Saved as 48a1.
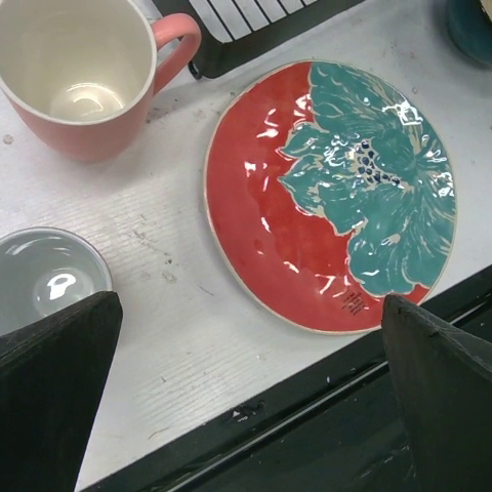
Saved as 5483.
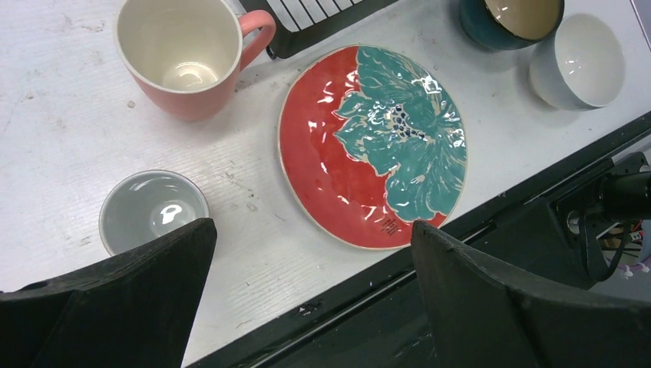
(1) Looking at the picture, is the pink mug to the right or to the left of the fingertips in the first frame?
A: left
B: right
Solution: A
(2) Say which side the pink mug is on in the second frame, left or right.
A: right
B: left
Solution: B
